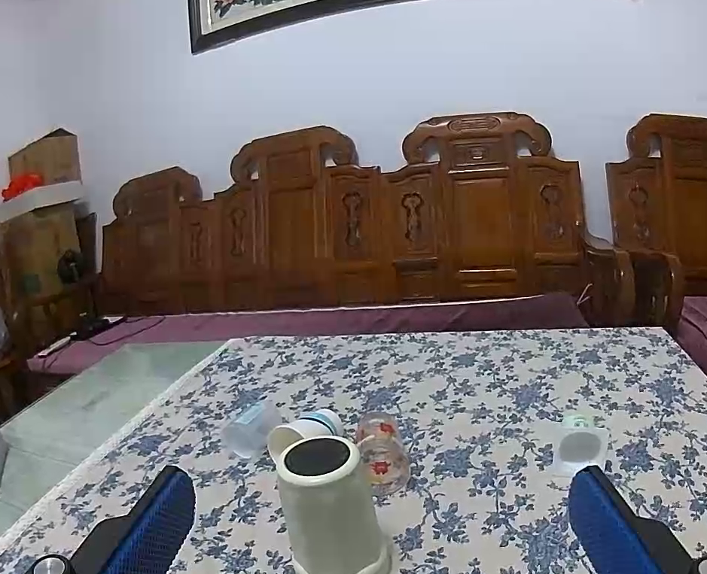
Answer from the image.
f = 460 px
Find the distance between pixel (141, 59) and the camera. In metres, please.
1.9 m
By how much does the camera's distance to pixel (39, 234) exceed its distance to pixel (604, 53), in metres?
0.5 m
What's the camera's distance to pixel (116, 202), in metres?
2.1 m
What's the depth to pixel (274, 240), in metres?
1.8 m
quick check: pixel (130, 327) or pixel (576, 365) closer to cam?
pixel (576, 365)
